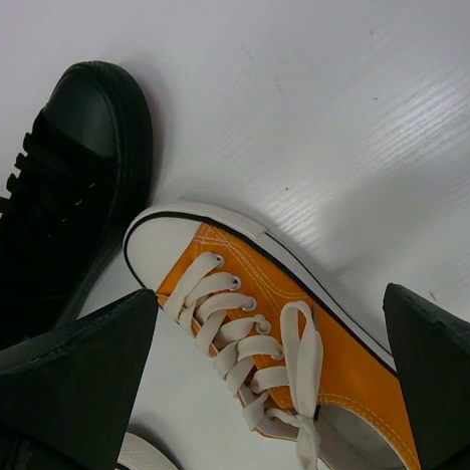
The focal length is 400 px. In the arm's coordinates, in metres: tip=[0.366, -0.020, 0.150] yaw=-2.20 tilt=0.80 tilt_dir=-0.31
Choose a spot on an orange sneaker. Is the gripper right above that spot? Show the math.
Orange sneaker: pixel (291, 342)
Where the gripper would land: (333, 250)
Gap right in the picture ≈ -0.012 m
Gap up in the picture ≈ -0.046 m
Picture right, in the arm's axes = (cos(yaw), sin(yaw)) = (cos(-2.20), sin(-2.20)) = (-0.589, -0.808)
Picture up, in the arm's axes = (-sin(yaw), cos(yaw)) = (0.808, -0.589)
Move = gap right × picture right + gap up × picture up = -0.012 × (-0.589, -0.808) + (-0.046) × (0.808, -0.589) = (-0.030, 0.037) m
Goal = tip + move = (0.366, -0.020) + (-0.030, 0.037) = (0.336, 0.017) m
Length of the move = √((-0.030)² + 0.037²) = 0.048 m
Lined up (within 0.02 m)? 0.048 ≥ 0.02, so no
